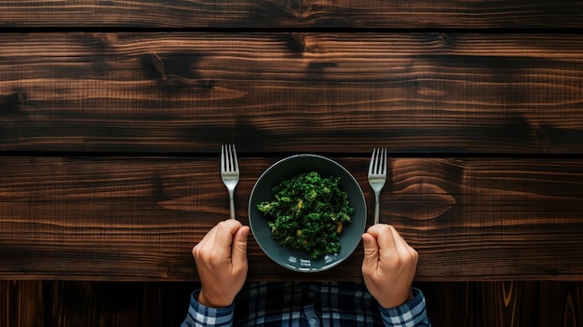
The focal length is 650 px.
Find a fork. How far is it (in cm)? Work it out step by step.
Location: (377, 176)
Endpoints: (375, 224), (379, 148)
Size in pixels = sqrt((379 - 375)^2 + (224 - 148)^2) = 76 px
True size ≈ 11.5 cm
Depth = focal length * true size / size in pixels = 650 * 11.5 / 76 = 98.4 cm
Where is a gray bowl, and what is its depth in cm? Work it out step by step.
Location: (267, 196)
Endpoints: (280, 160), (332, 266)
Size in pixels = sqrt((332 - 280)^2 + (266 - 160)^2) = 118 px
True size ≈ 17.8 cm
Depth = focal length * true size / size in pixels = 650 * 17.8 / 118 = 98.1 cm
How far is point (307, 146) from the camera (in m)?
1.002
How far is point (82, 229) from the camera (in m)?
1.013
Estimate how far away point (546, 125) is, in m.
1.009
